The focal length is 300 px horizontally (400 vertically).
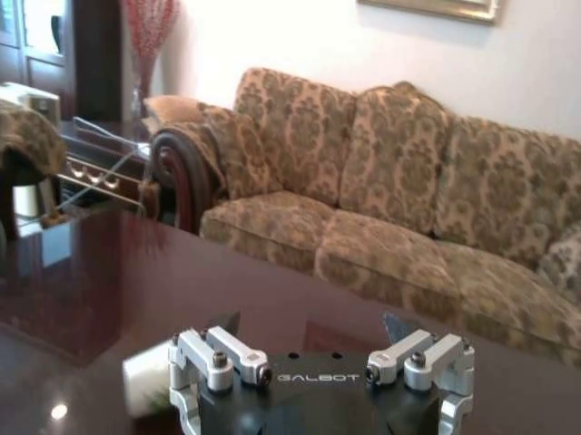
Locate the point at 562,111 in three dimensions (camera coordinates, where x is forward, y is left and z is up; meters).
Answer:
(1.710, -1.562, 0.473)

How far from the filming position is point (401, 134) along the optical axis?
167.4 centimetres

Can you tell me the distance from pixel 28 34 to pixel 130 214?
2.015 m

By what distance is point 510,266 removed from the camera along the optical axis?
141.8 cm

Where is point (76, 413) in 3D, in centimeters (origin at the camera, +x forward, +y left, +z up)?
(39.4, 29.3, -19.6)

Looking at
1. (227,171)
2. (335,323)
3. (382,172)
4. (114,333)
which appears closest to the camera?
(114,333)

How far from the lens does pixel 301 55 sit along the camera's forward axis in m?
2.024

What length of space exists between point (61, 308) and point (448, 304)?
1158mm

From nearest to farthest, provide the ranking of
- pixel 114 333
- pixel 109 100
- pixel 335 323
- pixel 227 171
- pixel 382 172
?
1. pixel 114 333
2. pixel 335 323
3. pixel 227 171
4. pixel 382 172
5. pixel 109 100

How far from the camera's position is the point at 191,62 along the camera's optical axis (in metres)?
2.232

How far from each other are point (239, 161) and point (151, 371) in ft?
3.741

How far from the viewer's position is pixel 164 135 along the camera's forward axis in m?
1.359

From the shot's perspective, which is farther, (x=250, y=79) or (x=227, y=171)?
(x=250, y=79)

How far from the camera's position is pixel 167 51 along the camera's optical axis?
2.268 metres

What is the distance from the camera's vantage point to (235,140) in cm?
148.4

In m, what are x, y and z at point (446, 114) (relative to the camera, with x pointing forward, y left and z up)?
(1.657, -0.859, 0.448)

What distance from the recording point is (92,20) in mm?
2096

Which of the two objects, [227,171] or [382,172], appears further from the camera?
[382,172]

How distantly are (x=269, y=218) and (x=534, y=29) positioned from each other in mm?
1729

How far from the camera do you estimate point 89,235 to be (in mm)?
794

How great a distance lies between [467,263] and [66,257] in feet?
4.947

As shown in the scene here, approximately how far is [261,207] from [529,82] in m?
1.670

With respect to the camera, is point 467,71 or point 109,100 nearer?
point 467,71
